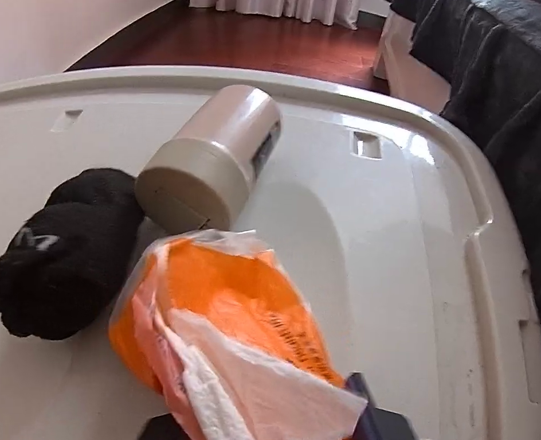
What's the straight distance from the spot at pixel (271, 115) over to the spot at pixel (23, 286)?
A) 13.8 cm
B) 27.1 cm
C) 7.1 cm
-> A
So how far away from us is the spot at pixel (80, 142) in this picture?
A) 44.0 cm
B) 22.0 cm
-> B
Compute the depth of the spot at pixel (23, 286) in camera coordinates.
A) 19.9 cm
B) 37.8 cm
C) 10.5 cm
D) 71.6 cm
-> C
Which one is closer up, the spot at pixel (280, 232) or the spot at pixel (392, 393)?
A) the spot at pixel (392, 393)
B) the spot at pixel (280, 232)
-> A
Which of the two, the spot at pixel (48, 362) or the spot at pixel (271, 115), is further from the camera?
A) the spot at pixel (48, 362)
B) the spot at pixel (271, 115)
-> B
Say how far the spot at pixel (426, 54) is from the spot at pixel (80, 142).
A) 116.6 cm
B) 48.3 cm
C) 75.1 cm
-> B
